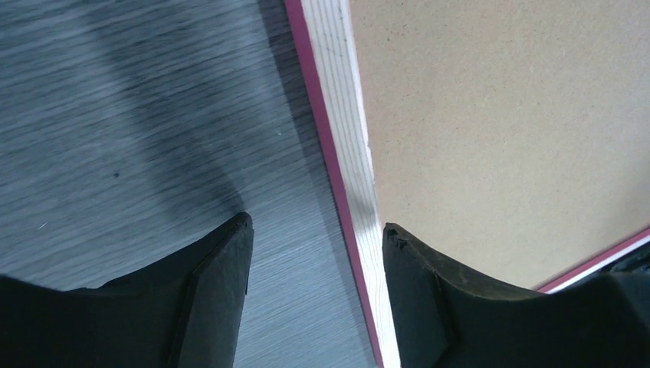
### Estimate how far from the lens the rail at pixel (345, 138) is. Tell me briefly.
Roughly 5.3 inches.

### What distance separates the point at (645, 251) from the rail at pixel (345, 138)? Tell me briefly.
That's roughly 18.3 inches.

### Where along the depth axis is the point at (293, 243), counting from the camera? Tell me briefly.
6.9 inches from the camera.

### Is the point at (389, 37) set back farther from the camera than the point at (645, 251)?
Nope

